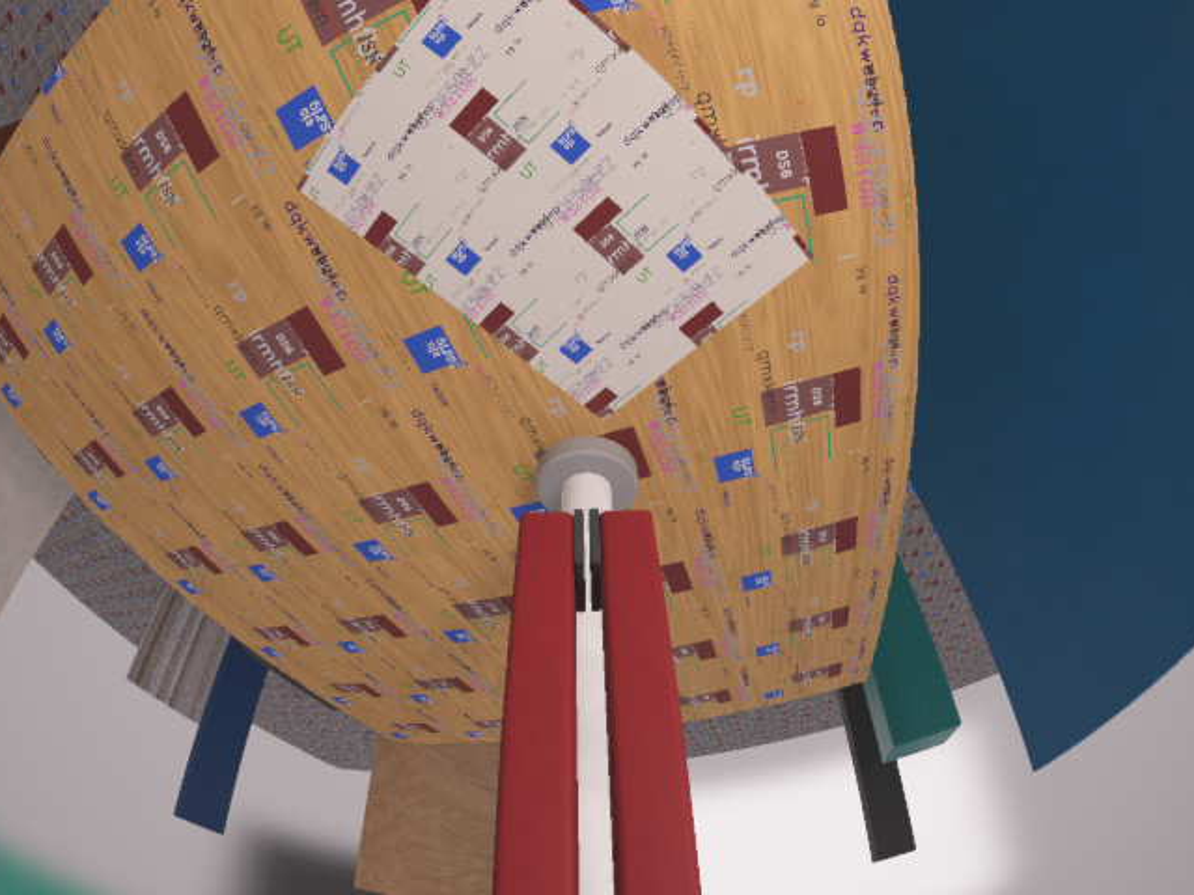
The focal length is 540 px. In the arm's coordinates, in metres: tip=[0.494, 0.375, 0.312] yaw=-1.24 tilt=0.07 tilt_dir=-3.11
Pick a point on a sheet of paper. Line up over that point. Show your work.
Sheet of paper: at (553, 192)
Where the gripper would land: (587, 194)
Error right in the image ≈ -0.022 m
Error up in the image ≈ 0.001 m
Image right, in the arm's axes = (cos(yaw), sin(yaw)) = (cos(-1.24), sin(-1.24)) = (0.325, -0.946)
Image up, in the arm's axes = (-sin(yaw), cos(yaw)) = (0.946, 0.325)
Move = error right × image right + error up × image up = -0.022 × (0.325, -0.946) + 0.001 × (0.946, 0.325) = (-0.006, 0.021) m
New position = tip + move = (0.494, 0.375) + (-0.006, 0.021) = (0.488, 0.396) m
Length of the move = √((-0.006)² + 0.021²) = 0.022 m
Lined up before moving (within 0.02 m)? 0.022 ≥ 0.02, so no
